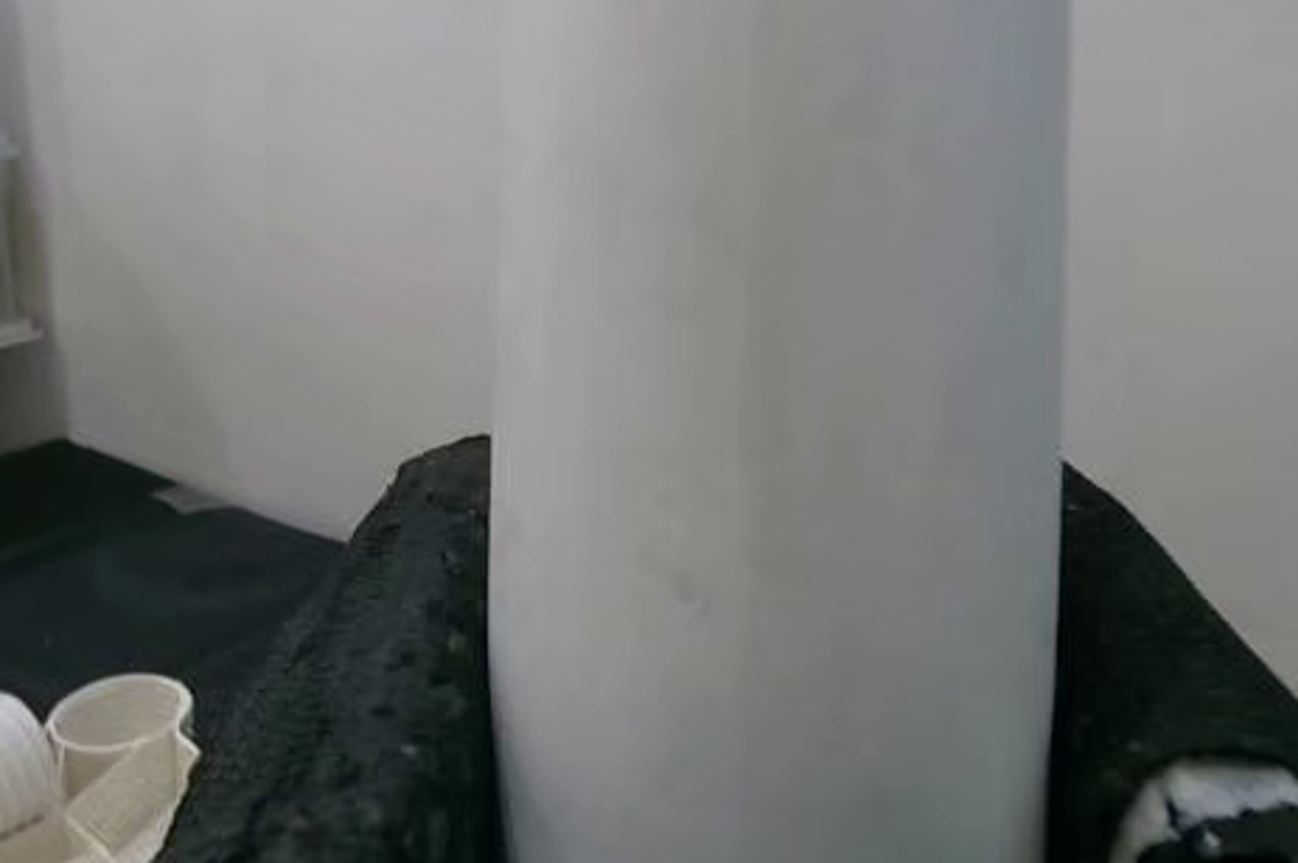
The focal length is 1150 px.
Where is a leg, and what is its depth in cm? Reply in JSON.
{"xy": [780, 379], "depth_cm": 5.7}
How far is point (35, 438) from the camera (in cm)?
86.1
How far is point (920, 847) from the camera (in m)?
0.06
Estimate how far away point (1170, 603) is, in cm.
6.7
